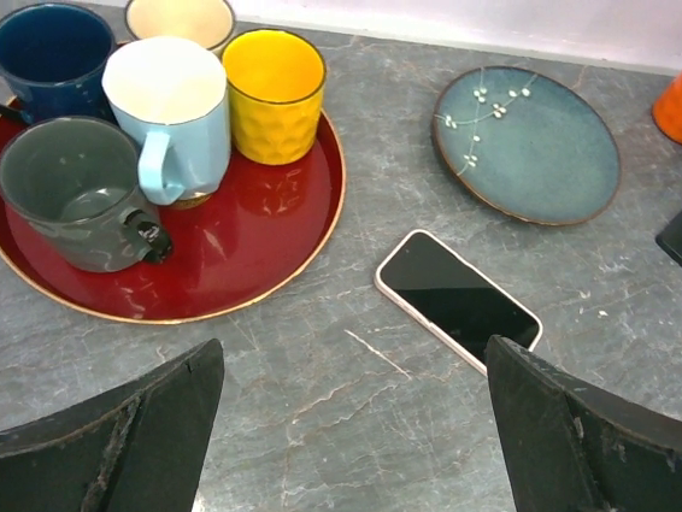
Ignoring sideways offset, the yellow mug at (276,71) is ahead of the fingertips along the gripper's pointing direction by 0.347 m.
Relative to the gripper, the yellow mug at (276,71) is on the left.
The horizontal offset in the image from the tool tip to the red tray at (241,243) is 0.102 m left.
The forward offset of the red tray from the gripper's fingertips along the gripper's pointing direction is 0.215 m.
